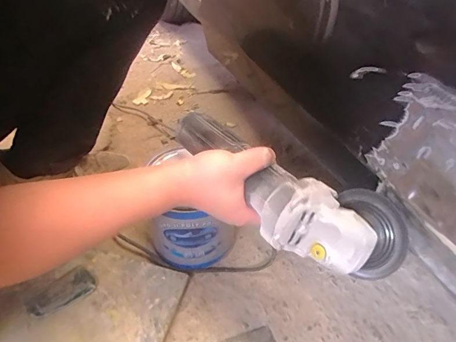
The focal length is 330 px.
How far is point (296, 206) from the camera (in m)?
0.328
